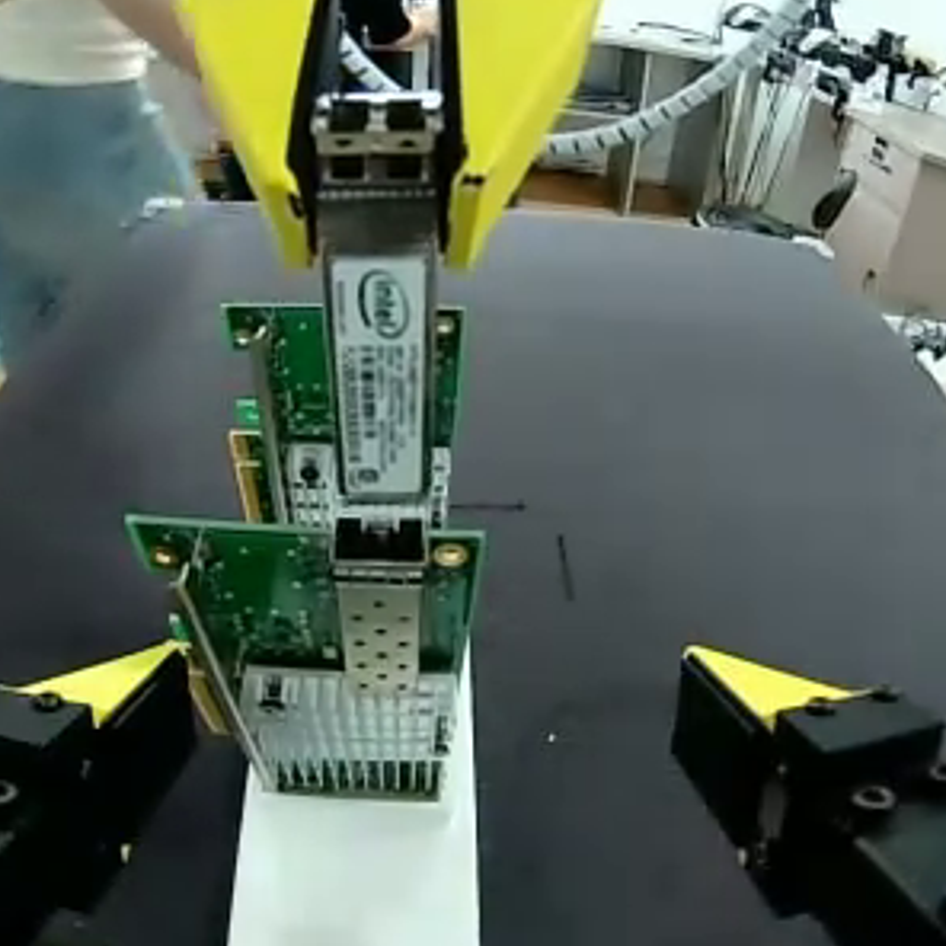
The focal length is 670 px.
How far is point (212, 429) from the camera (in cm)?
36.0
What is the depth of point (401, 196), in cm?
9.6
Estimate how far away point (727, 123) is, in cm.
227.5
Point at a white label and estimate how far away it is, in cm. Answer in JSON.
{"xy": [381, 308], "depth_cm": 10.5}
